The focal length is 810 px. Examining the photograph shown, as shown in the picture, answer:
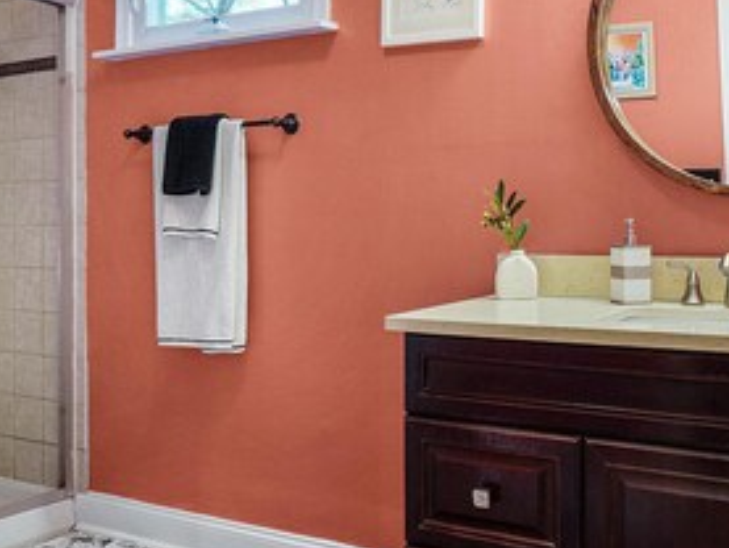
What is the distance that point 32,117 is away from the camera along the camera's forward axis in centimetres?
319

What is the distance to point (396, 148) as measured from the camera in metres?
2.33

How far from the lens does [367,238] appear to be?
239cm

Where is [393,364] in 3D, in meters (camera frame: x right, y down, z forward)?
(0.09, 0.26, 2.35)

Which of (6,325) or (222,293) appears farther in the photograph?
(6,325)

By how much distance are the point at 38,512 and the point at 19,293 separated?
0.81 m

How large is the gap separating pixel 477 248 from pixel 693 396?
93 centimetres

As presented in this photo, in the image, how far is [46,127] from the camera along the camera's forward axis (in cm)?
316

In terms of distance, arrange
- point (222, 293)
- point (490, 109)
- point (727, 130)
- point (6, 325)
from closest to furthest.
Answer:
point (727, 130)
point (490, 109)
point (222, 293)
point (6, 325)

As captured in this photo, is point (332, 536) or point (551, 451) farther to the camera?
point (332, 536)

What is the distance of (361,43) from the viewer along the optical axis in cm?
239

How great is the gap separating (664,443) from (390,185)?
1.20 meters

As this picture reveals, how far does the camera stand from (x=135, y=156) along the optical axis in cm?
293

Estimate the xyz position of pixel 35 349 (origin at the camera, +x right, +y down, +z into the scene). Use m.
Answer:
(-1.20, 0.28, 3.20)

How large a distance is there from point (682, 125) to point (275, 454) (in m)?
1.57

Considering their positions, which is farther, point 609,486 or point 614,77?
point 614,77

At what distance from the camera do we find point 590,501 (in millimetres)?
1461

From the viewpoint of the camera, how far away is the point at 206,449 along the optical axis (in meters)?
2.78

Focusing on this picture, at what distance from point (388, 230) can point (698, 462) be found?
1211 millimetres

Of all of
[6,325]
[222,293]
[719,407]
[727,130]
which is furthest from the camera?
[6,325]

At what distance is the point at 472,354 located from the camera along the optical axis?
1.59 m

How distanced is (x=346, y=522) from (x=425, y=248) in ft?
2.84

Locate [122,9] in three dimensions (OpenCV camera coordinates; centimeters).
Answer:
(-81, -90, 290)
